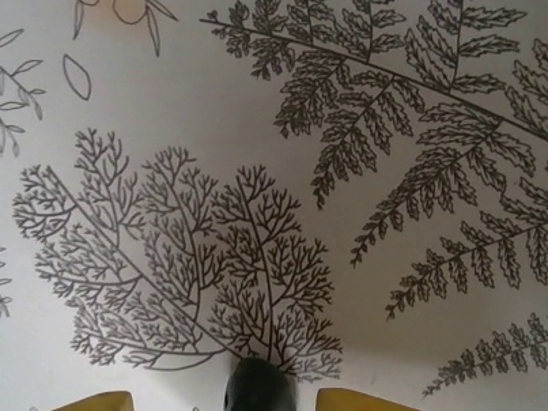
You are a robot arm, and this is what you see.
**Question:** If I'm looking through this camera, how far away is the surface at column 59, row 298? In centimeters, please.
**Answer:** Approx. 11.4 cm

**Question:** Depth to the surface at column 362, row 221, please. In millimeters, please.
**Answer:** Approx. 102 mm

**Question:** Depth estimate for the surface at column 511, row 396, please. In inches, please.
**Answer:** Approx. 4.2 in

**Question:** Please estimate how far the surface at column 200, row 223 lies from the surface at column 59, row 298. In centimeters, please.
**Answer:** Approx. 3.8 cm

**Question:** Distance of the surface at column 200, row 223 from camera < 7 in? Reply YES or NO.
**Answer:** YES

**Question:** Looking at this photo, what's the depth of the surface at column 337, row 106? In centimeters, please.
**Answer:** Approx. 9.8 cm

